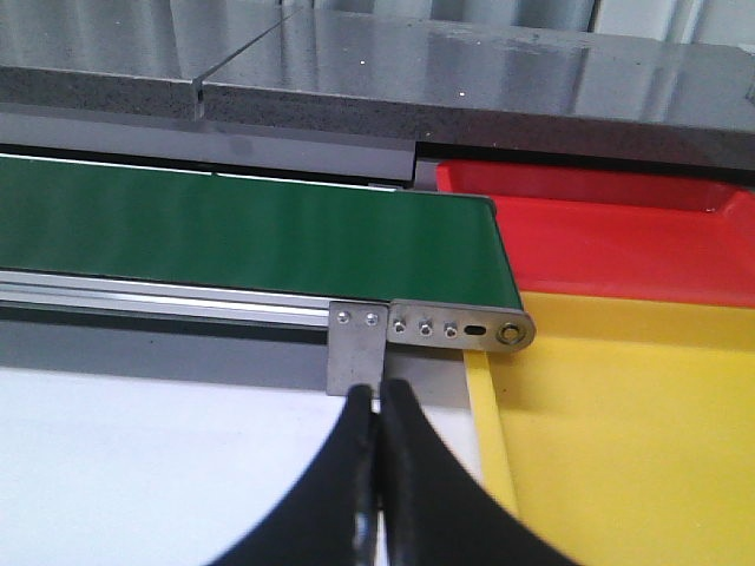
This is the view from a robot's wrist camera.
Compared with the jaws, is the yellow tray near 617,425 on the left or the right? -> right
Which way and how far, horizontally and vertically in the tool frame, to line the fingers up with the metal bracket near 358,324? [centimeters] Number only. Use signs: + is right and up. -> -1.3, -7.2
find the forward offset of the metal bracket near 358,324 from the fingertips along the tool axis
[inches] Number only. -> 7.7
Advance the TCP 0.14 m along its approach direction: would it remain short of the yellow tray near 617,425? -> Yep
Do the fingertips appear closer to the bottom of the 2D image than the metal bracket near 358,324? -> Yep
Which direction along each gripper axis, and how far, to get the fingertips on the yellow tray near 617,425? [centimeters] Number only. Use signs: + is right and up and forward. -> 13.9, -13.5, 19.3
